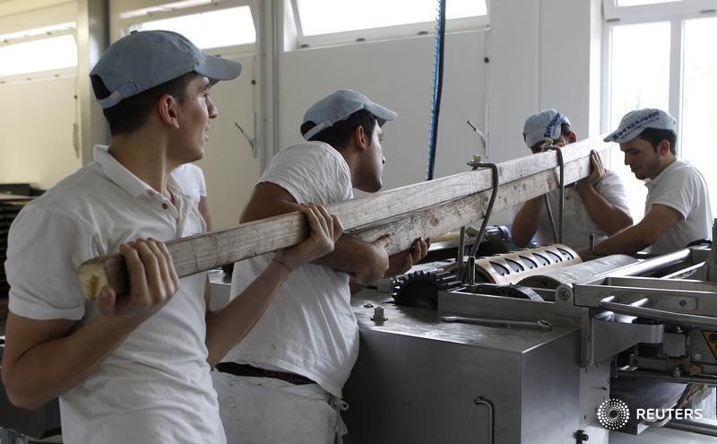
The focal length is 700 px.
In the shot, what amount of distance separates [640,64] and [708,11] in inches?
16.8

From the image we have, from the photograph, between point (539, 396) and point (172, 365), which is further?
point (539, 396)

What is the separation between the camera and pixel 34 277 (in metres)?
0.85

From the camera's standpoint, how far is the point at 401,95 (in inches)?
179

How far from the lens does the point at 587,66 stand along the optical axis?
381cm

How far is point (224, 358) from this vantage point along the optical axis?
136 centimetres

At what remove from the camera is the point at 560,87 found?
3.90 meters

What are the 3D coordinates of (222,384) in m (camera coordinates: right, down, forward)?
(-0.26, 0.32, 1.37)

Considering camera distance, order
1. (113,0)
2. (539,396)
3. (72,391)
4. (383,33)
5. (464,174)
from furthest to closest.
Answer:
(113,0) > (383,33) > (464,174) > (539,396) > (72,391)

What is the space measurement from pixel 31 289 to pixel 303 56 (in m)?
4.36

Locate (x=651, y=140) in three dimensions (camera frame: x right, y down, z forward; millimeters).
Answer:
(1094, -305, 2623)

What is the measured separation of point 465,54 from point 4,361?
147 inches

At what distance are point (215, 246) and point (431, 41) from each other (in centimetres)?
374

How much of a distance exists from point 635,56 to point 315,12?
7.61 ft

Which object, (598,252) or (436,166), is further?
(436,166)

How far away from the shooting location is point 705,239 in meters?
2.33

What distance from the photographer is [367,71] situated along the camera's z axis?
4680 millimetres

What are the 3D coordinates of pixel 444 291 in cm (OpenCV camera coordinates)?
(20, 16, 159)

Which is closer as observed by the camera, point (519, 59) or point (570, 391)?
point (570, 391)

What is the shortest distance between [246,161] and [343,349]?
4.15 meters

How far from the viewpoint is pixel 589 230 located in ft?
8.77

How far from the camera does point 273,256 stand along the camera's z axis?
126cm

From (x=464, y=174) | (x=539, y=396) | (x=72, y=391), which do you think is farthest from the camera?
(x=464, y=174)
